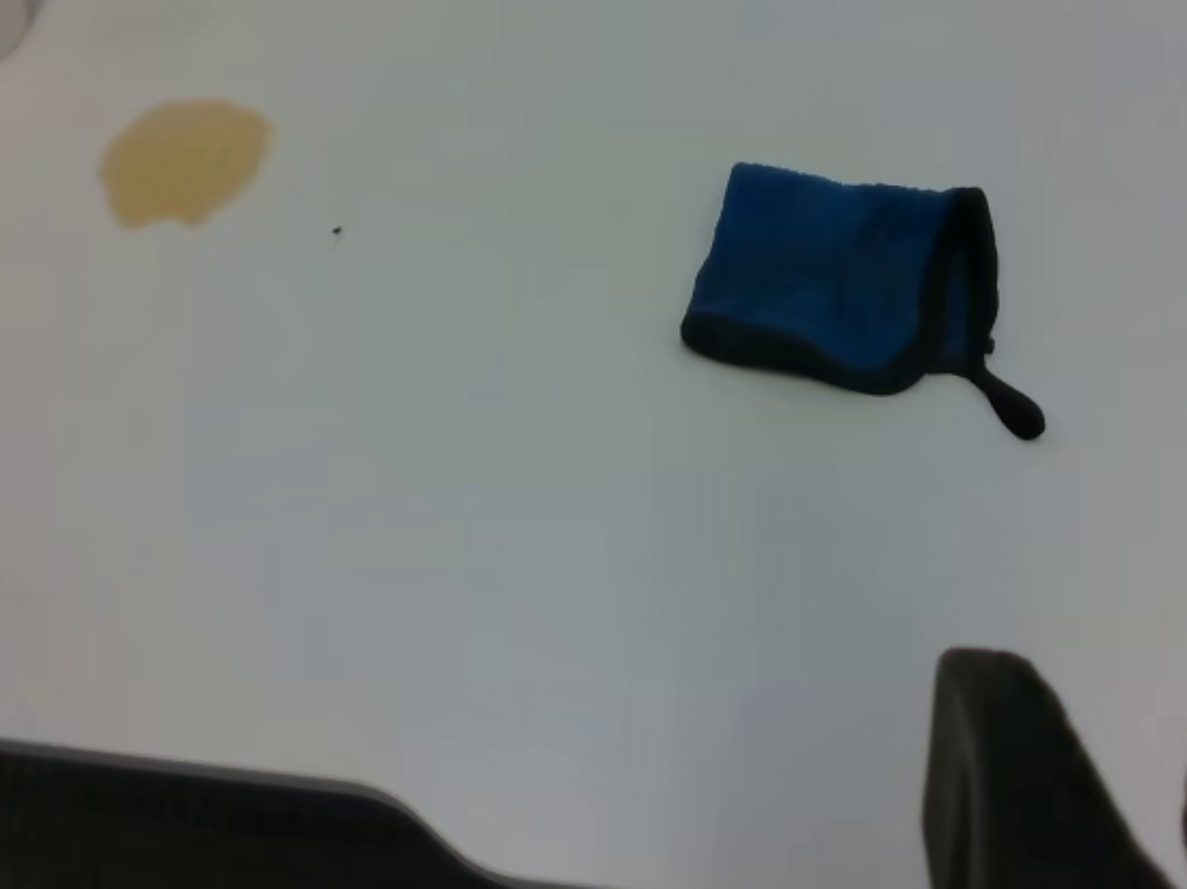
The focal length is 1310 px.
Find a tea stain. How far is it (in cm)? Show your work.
Position in the image: (184, 156)
Edges: (102, 166), (261, 160)
Span in the image = sqrt((261 - 102)^2 + (166 - 160)^2) = 159 px
Real span ≈ 7.4 cm
Depth = focal length * real span / span in the image = 1310 * 7.4 / 159 = 61.0 cm
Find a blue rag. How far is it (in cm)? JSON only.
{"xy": [851, 285], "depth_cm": 57.2}
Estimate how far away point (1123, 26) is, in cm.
66.9
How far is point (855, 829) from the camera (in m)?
0.458
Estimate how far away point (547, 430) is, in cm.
54.3
